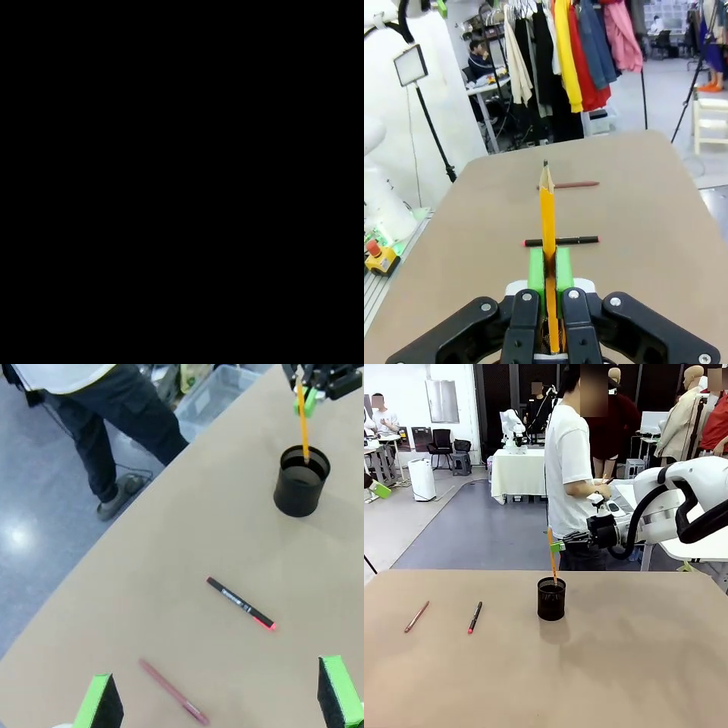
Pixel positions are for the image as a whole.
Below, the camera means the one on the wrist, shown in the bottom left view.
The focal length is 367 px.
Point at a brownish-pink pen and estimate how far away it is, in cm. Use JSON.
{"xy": [176, 692], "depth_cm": 53.2}
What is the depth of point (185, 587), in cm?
59.7
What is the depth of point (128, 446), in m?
1.89
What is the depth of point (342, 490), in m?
0.66
